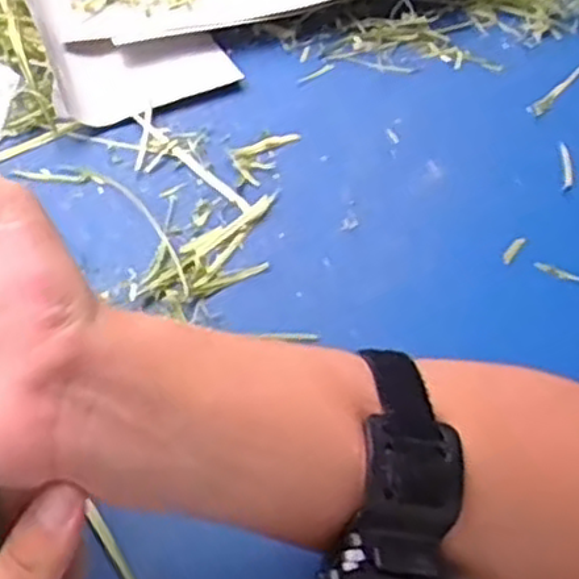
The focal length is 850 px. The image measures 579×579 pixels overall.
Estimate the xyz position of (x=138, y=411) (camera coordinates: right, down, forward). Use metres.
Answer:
(-0.051, 0.040, 0.291)

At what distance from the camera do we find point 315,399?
315mm

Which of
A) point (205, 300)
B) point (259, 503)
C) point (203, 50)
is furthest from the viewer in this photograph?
point (203, 50)

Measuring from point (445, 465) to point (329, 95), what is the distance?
0.959ft

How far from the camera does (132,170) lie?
49.0 cm

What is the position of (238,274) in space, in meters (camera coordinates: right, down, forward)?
(-0.027, -0.009, 0.454)

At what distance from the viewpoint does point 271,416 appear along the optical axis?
0.307 meters

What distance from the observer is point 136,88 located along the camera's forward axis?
518 millimetres

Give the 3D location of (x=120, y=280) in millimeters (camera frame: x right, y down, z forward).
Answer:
(-89, -5, 446)

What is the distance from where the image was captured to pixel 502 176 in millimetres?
514

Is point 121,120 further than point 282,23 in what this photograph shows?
No

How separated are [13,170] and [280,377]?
251 mm

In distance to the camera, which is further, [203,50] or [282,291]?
[203,50]

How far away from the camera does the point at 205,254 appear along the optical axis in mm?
458

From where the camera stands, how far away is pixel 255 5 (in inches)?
22.63

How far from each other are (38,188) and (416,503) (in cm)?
28.3

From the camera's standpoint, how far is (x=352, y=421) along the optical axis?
317 millimetres

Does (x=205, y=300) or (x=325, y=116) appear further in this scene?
(x=325, y=116)

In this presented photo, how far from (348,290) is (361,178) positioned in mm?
78

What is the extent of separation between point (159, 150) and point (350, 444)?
0.822 ft

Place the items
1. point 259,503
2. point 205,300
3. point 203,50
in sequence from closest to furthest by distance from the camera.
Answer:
point 259,503, point 205,300, point 203,50

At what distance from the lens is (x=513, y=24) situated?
1.931 ft
